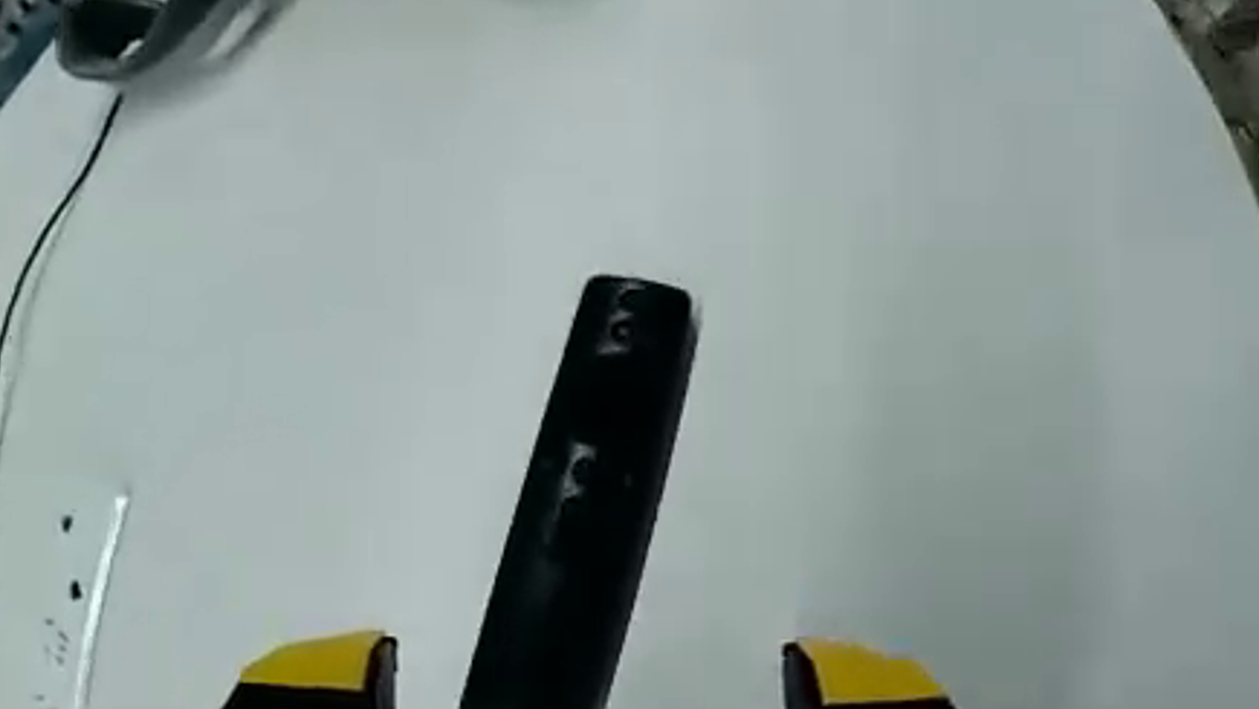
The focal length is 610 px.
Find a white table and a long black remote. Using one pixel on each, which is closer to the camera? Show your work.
White table: at (942, 319), depth ≈ 19.8 cm
Long black remote: at (580, 507), depth ≈ 17.6 cm
Compare the depths: 17.6 < 19.8
Closer: long black remote
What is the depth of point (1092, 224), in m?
0.206
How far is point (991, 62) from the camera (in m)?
0.252
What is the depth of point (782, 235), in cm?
21.9
